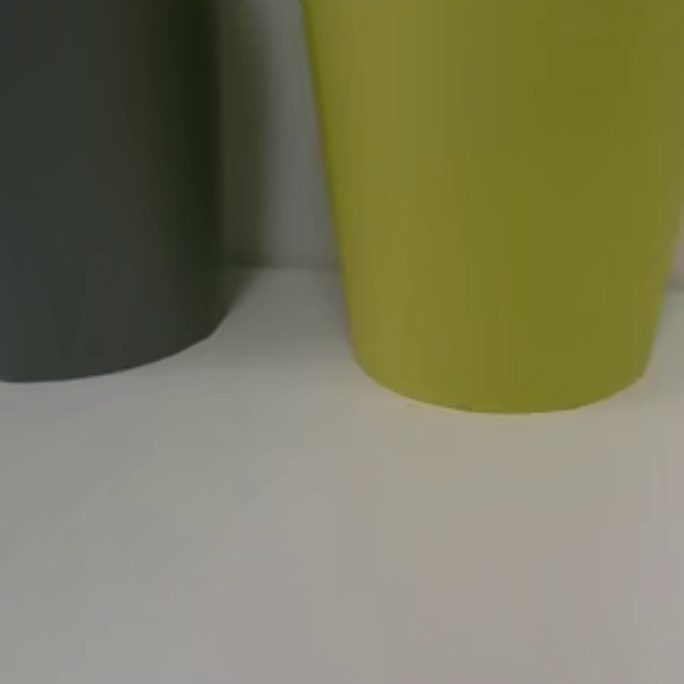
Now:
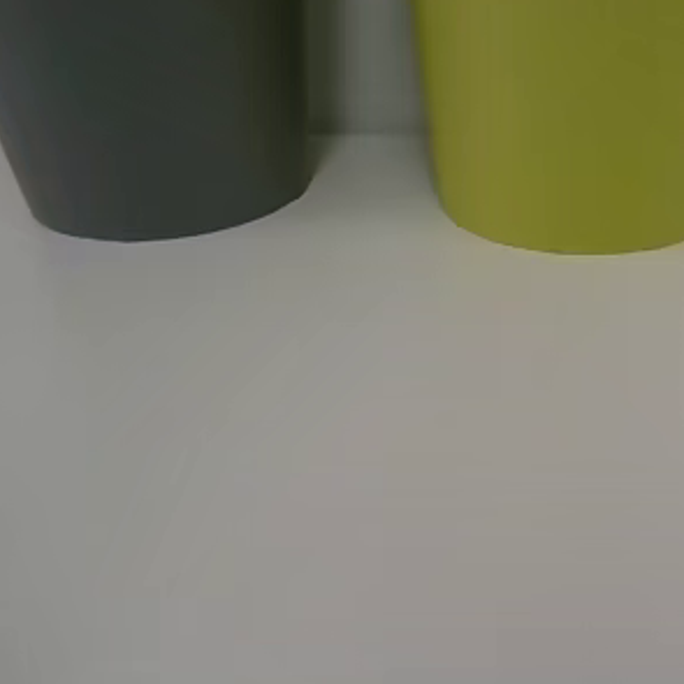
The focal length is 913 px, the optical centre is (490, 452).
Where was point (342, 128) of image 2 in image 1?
[261, 261]
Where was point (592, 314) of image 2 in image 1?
[500, 481]
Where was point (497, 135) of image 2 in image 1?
[407, 289]
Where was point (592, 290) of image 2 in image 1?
[503, 454]
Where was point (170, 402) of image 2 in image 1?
[22, 580]
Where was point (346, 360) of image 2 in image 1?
[227, 532]
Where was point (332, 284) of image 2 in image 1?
[226, 439]
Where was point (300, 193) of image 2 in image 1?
[213, 330]
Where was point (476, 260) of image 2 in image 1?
[384, 415]
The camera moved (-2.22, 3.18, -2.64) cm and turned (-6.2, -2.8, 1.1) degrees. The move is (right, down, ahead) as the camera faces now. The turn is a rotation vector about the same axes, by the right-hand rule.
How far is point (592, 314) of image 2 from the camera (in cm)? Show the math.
Match in image 1: (500, 481)
Lens distortion: small
Without the rotation = (500, 481) rotated by (6.2, 2.8, -1.1) degrees = (544, 381)
Parallax in y = 381 - 314 = 67 px
Pixels from centre = 381 - 452 = -71 px
Depth = (focal length × move down - pixels from centre × move ahead) / parallax = (913 × 3.18 - (-71) × (-2.64)) / 67 = (2903.34 - 187.44) / 67 = 2715.9 / 67 = 40.5 cm
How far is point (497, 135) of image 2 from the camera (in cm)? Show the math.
Match in image 1: (407, 289)
Lens distortion: small
Without the rotation = (407, 289) rotated by (6.2, 2.8, -1.1) degrees = (446, 187)
Parallax in y = 187 - 135 = 52 px
Pixels from centre = 187 - 452 = -265 px
Depth = (focal length × move down - pixels from centre × move ahead) / parallax = (913 × 3.18 - (-265) × (-2.64)) / 52 = (2903.34 - 699.6) / 52 = 2203.74 / 52 = 42.4 cm
